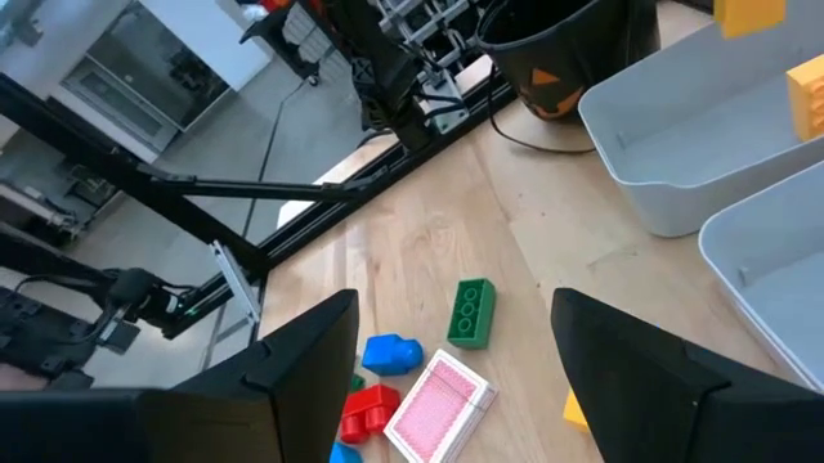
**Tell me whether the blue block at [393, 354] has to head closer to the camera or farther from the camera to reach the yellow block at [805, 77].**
Closer.

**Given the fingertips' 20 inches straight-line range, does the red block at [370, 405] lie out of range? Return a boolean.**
False

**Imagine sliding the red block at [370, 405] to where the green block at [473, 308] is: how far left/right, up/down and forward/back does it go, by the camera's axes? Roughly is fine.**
Right by 4 inches; up by 4 inches; forward by 0 inches.

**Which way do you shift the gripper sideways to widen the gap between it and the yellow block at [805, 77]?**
Left.

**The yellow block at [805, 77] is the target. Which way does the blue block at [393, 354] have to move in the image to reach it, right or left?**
Right.

